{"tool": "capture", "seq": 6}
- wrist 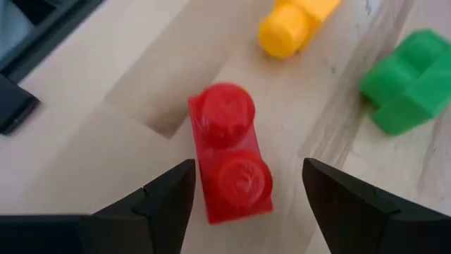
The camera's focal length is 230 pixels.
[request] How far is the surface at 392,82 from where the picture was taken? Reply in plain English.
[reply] About 12.6 centimetres from the camera.
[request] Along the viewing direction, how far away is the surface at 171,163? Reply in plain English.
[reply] Maybe 12.6 centimetres.
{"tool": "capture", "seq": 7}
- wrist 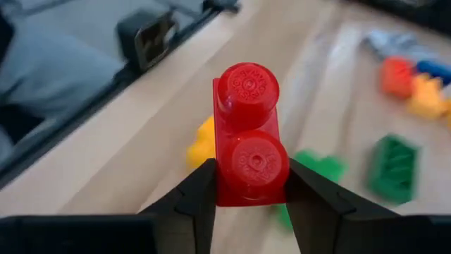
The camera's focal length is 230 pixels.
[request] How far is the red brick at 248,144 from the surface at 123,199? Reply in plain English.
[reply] ~13.2 centimetres
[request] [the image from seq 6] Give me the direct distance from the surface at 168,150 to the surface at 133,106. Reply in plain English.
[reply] My estimate is 3.3 centimetres.
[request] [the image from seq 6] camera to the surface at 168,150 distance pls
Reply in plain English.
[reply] 12.8 centimetres.
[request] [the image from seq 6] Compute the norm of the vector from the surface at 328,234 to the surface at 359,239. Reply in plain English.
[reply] Just about 1.8 centimetres.
